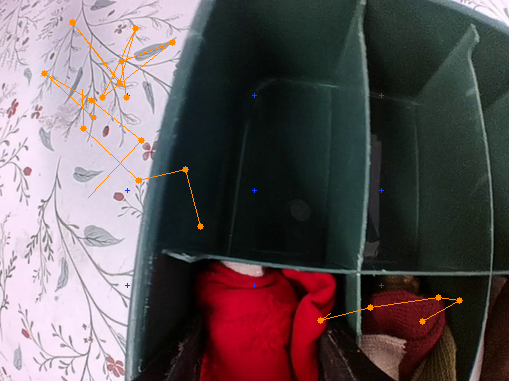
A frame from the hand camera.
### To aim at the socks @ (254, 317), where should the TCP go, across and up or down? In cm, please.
left 0.2, up 1.5

